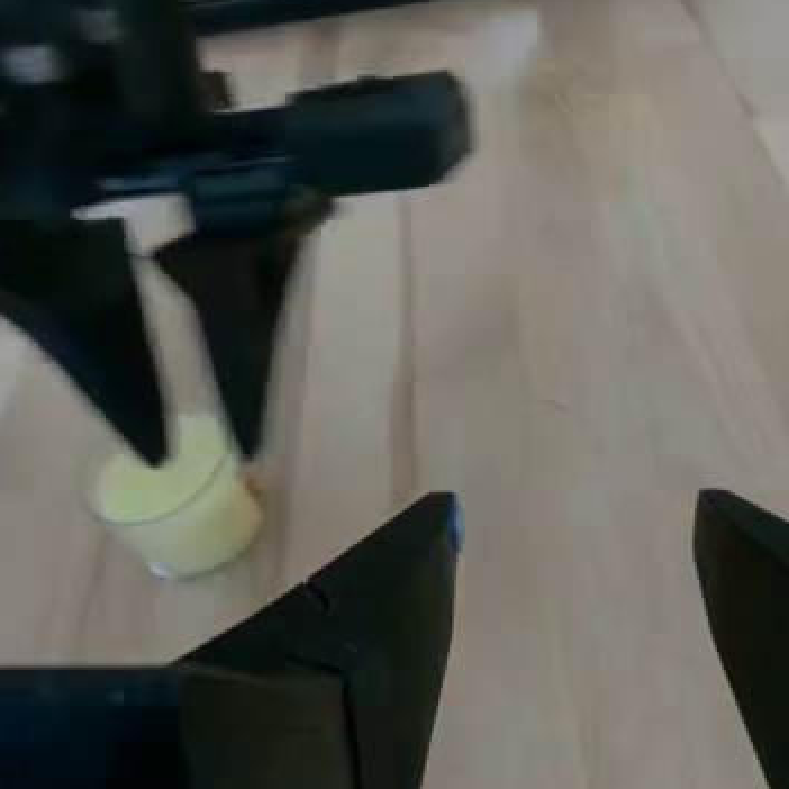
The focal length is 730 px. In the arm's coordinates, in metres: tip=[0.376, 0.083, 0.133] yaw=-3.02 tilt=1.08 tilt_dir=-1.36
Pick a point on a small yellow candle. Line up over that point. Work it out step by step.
Small yellow candle: at (178, 506)
Spot straight below the gripper: (614, 762)
Offset right in the image ≈ -0.134 m
Offset up in the image ≈ 0.071 m
Image right, in the arm's axes = (cos(yaw), sin(yaw)) = (cos(-3.02), sin(-3.02)) = (-0.993, -0.121)
Image up, in the arm's axes = (-sin(yaw), cos(yaw)) = (0.121, -0.993)
Move = offset right × image right + offset up × image up = -0.134 × (-0.993, -0.121) + 0.071 × (0.121, -0.993) = (0.142, -0.054) m
New position = tip + move = (0.376, 0.083) + (0.142, -0.054) = (0.518, 0.029) m
Distance to move = √(0.142² + (-0.054)²) = 0.152 m
Already lined up (within 0.02 m)? 0.152 ≥ 0.02, so no
